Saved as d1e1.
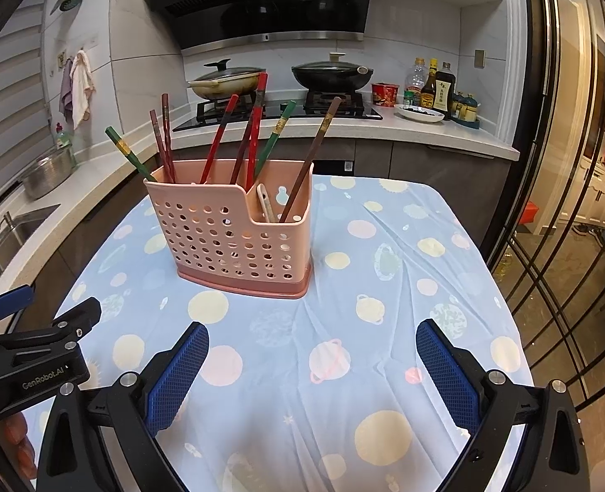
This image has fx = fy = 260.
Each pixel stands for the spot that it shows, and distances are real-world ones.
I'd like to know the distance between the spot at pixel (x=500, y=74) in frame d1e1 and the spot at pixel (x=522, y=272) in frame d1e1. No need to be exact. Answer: About 33 inches, straight-line.
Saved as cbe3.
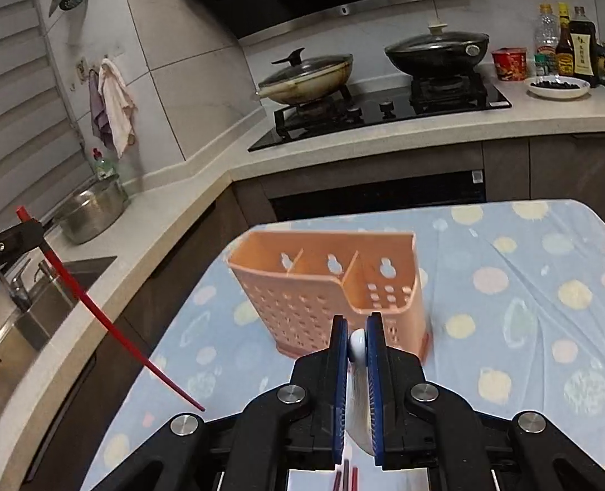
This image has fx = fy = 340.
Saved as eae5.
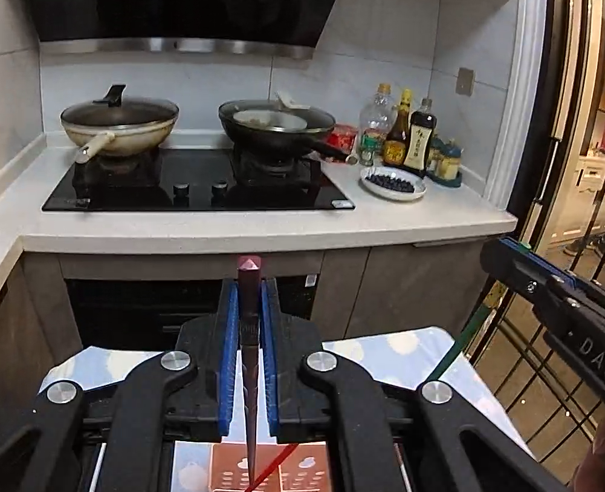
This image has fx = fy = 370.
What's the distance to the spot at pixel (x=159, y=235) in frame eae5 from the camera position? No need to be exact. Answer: Somewhere near 28 inches.
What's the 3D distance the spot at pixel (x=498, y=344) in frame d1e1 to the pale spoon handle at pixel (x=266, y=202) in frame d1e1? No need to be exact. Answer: Looks like 13 inches.
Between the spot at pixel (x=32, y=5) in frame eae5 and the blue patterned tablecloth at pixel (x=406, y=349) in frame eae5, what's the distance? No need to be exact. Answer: roughly 49 inches
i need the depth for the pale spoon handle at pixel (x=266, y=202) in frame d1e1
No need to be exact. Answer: About 11 inches from the camera.
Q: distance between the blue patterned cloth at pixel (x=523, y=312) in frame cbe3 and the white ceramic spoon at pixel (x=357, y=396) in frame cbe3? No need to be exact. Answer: About 13 inches.
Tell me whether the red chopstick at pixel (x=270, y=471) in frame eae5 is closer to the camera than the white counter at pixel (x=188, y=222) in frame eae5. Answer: yes
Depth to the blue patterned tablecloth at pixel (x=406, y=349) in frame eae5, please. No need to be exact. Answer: Maybe 24 inches.
